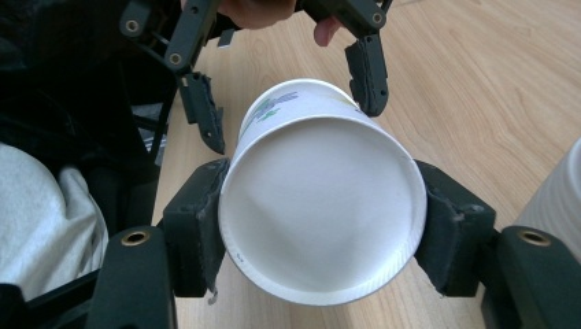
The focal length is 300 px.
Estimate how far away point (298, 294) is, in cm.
8.0
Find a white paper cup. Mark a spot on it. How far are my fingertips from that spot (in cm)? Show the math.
Where the fingertips would meet: pixel (313, 181), depth ≈ 11.2 cm
White paper cup: pixel (324, 195), depth ≈ 7.6 cm
Ahead = object depth − fingertip depth = 7.6 − 11.2 = -3.6 cm
Right of the fingertips ≈ 0.0 cm
Down from the fingertips ≈ 0.1 cm
Total distance = √(ahead² + right² + down²) = √((-3.6)² + 0.0² + 0.1²) = 3.6 cm
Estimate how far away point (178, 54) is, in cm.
13.6
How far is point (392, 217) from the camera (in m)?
0.077
